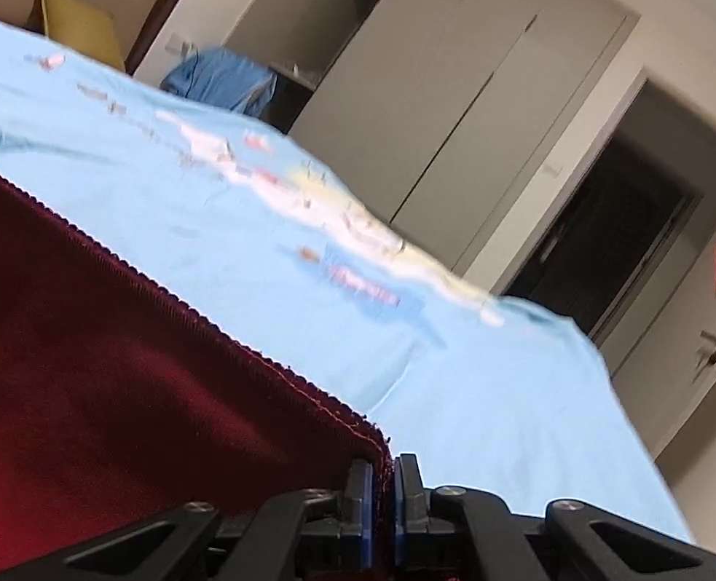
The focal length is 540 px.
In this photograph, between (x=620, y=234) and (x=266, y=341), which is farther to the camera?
(x=620, y=234)

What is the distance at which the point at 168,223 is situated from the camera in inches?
21.32

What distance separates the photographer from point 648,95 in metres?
2.935

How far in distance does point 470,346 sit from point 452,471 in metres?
0.392

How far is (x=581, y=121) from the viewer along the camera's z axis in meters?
2.795

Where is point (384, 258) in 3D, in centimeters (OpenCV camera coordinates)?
(5.5, -6.7, 111.7)

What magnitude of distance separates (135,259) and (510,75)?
2973mm

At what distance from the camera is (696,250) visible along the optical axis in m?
3.723

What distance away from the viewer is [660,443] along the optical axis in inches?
75.21

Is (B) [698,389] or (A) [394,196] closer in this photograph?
(B) [698,389]

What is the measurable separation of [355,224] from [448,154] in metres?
1.837

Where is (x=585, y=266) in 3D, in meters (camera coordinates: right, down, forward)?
(1.943, -0.226, 4.366)

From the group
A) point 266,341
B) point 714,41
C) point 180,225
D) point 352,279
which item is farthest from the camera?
point 714,41

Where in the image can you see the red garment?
[11, 344]

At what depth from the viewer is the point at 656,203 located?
4142 millimetres

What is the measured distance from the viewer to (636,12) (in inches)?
104.38

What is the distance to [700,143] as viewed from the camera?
3314 millimetres

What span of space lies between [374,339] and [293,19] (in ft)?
11.072
